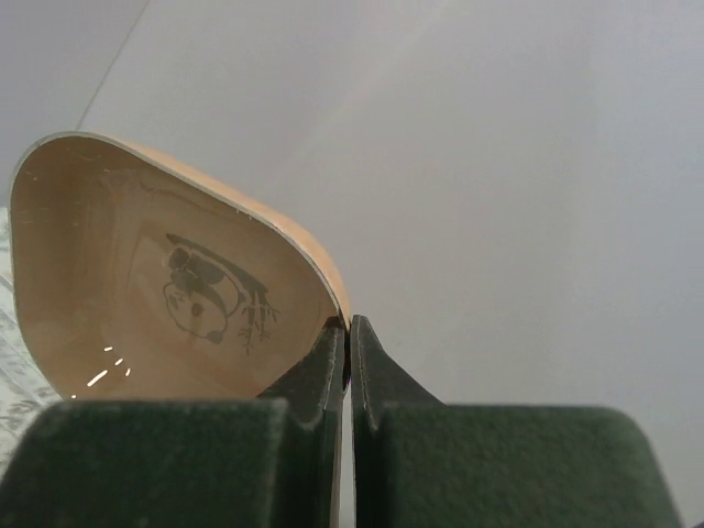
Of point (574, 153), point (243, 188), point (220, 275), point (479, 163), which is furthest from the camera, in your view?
point (243, 188)

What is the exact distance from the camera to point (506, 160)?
0.399m

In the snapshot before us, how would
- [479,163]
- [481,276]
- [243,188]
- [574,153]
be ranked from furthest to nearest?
[243,188]
[481,276]
[479,163]
[574,153]

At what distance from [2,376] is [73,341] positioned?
38.5 cm

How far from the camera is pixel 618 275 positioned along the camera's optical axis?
39.2 cm

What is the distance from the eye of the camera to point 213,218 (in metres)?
0.180

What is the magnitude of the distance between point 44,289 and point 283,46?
0.360 m

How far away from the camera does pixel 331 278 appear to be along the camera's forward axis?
13.6cm

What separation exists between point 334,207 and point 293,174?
0.202 ft

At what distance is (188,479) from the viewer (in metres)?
0.031

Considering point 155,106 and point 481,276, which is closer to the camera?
point 481,276

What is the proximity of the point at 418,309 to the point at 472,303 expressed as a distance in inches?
2.41

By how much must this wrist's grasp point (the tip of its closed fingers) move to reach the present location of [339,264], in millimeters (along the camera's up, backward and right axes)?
(24, -357, -14)

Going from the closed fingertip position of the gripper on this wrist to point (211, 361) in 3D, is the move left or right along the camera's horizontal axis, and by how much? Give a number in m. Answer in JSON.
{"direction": "left", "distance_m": 0.066}

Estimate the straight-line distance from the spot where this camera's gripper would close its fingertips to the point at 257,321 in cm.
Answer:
5.7

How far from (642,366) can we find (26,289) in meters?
0.483

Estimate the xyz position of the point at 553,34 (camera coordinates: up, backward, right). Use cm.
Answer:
(19.4, -35.4, 16.7)

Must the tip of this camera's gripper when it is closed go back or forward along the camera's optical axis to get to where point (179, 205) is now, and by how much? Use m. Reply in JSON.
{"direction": "forward", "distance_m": 0.032}

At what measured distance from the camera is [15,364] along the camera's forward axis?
49.3 centimetres

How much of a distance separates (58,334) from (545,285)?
394 millimetres

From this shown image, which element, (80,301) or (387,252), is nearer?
(80,301)

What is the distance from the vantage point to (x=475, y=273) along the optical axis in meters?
0.445

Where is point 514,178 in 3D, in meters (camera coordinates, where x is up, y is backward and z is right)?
(0.084, -0.401, 0.151)

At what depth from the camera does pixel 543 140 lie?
15.03 inches

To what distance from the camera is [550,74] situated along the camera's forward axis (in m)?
0.364

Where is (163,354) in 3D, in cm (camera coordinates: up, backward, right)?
(-4.3, -21.3, -9.4)
